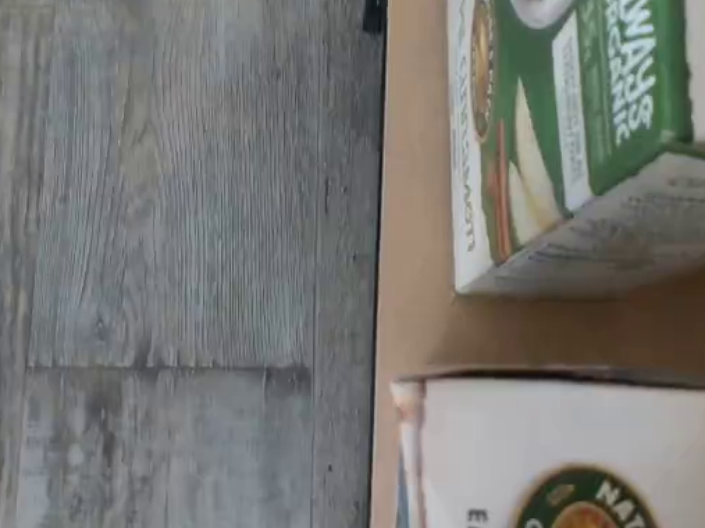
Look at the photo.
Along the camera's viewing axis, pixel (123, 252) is 408 millimetres out.
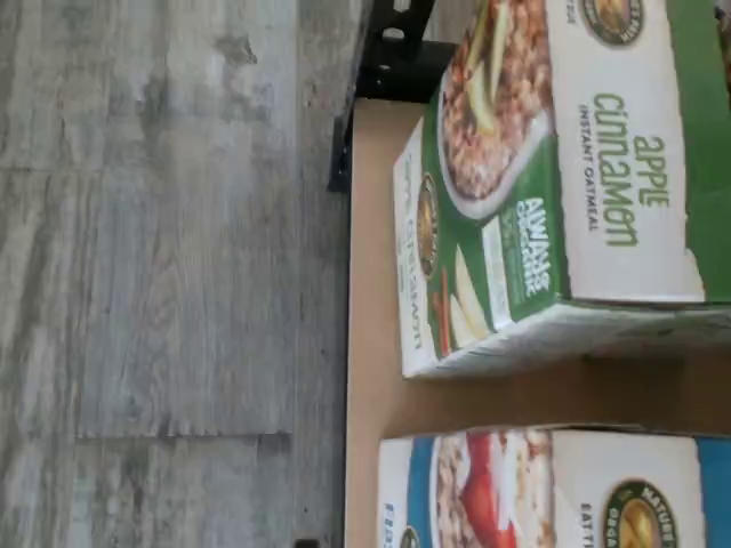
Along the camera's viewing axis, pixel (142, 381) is 440 millimetres out.
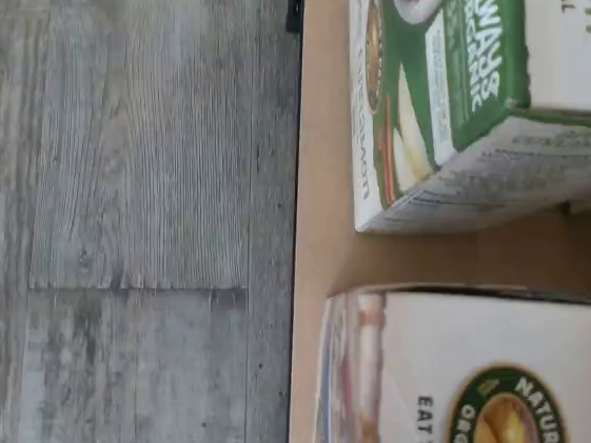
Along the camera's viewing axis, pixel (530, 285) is 314 millimetres out.
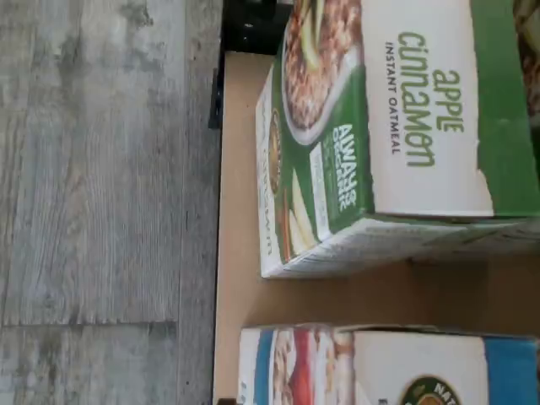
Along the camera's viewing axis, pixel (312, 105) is 208 millimetres out.
